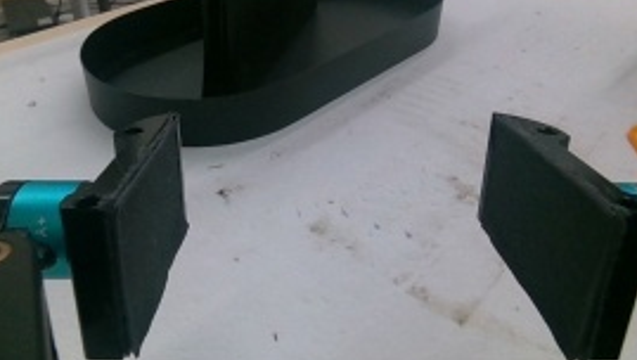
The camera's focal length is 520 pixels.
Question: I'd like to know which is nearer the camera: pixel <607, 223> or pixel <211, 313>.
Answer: Pixel <607, 223>

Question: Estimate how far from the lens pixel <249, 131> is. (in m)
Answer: 0.279 meters

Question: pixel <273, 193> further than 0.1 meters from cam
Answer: Yes

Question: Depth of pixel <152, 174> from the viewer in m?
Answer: 0.089 meters

